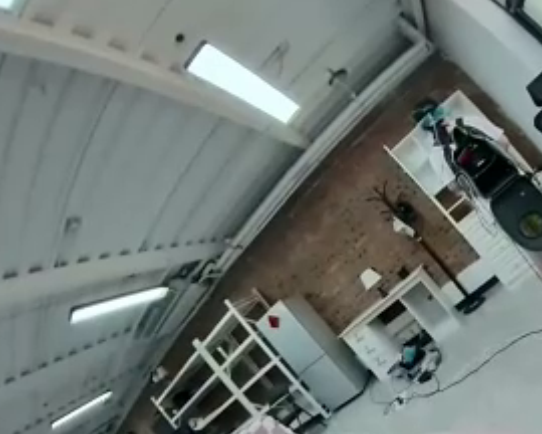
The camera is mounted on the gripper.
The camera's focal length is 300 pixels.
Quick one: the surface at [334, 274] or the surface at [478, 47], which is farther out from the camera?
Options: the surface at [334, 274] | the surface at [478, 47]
the surface at [334, 274]
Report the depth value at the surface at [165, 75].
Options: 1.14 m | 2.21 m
2.21 m
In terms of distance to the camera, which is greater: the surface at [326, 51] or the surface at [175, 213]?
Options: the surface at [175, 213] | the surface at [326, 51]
the surface at [175, 213]
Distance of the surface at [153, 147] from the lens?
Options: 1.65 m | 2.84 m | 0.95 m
2.84 m
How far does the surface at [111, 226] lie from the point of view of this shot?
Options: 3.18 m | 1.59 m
3.18 m
